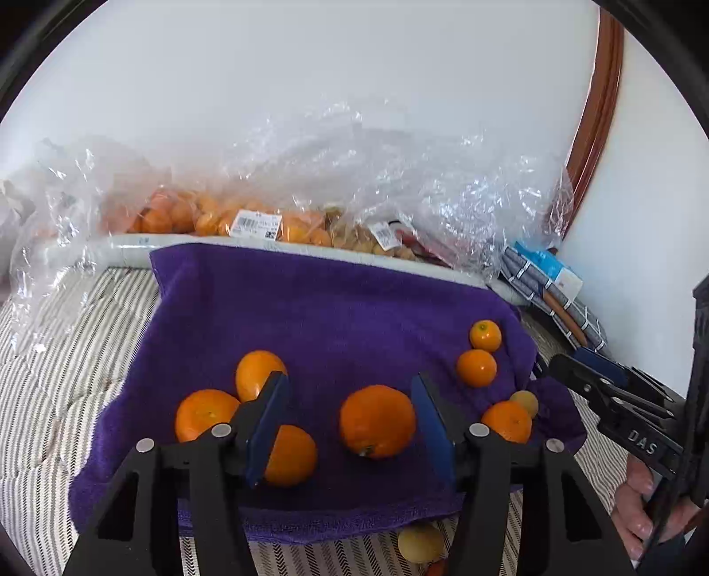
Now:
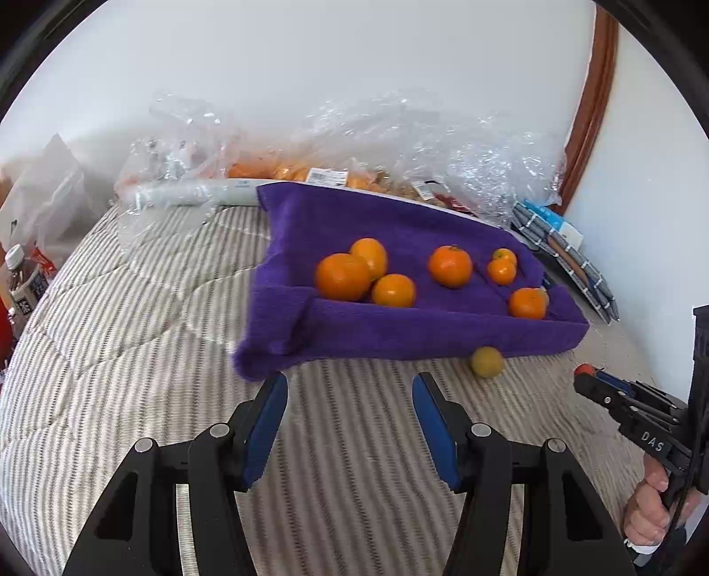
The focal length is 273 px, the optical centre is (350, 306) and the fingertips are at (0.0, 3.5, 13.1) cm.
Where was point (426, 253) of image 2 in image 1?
[369, 345]
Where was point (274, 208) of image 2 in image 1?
[163, 284]
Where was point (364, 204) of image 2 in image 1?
[287, 271]
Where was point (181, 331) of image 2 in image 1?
[55, 464]
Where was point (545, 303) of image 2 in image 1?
[533, 416]
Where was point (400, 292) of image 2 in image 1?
[287, 469]
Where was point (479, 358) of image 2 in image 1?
[409, 538]
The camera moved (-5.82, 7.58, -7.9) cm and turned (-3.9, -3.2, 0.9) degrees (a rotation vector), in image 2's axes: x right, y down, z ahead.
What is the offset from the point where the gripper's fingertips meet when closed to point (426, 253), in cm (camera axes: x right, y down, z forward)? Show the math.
In image 1: (369, 345)
Lens distortion: small
With the camera's turn undone = (369, 345) rotated by (3.9, 3.2, -0.9) degrees = (385, 326)
Parallax in y = 326 − 253 = 73 px
Pixels from centre = 326 − 306 = 20 px
Depth = (focal length × move down − pixels from centre × move ahead) ÷ parallax = (273 × 7.58 − 20 × (-7.9)) ÷ 73 = (2069.34 − (-158)) ÷ 73 = 2227.34 ÷ 73 = 30.5 cm
Right of the camera ≈ 8.8 cm
Down from the camera ≈ -6.2 cm
From the fingertips = (right, down, depth) − fingertips = (8.8, -6.2, 30.5) − (0.0, 3.5, 13.1) = (8.8, -9.7, 17.4) cm
If I closed now, would that point be between the fingertips? no
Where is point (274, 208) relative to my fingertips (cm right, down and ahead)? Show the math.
In image 1: (163, 284)
Lens distortion: too large to triangulate
Depth by eye ≈ 26.5 cm
Right of the camera ≈ -7.9 cm
Down from the camera ≈ -10.3 cm
From the fingertips = (right, down, depth) − fingertips = (-7.9, -10.3, 26.5) − (0.0, 3.5, 13.1) = (-7.9, -13.8, 13.4) cm
If I closed now, would that point be between the fingertips? no
